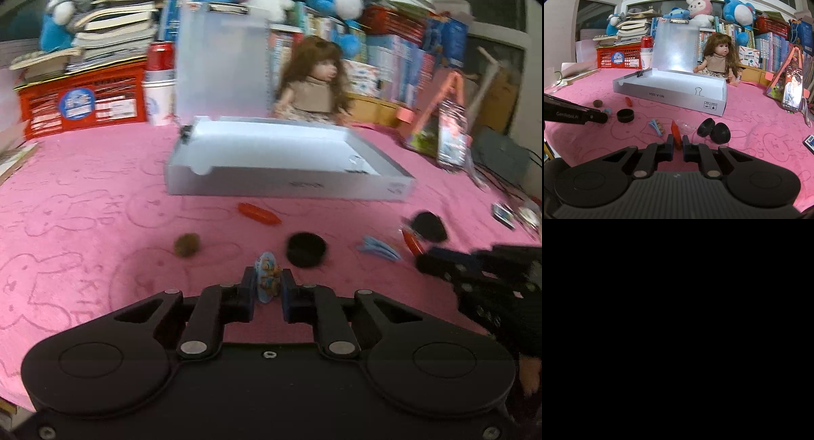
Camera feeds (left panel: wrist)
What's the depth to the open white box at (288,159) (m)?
Approximately 0.364 m.

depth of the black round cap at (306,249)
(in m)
Approximately 0.201 m.

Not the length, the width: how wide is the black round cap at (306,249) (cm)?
Approximately 3.3 cm.

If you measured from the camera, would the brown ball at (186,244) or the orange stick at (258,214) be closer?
The brown ball.

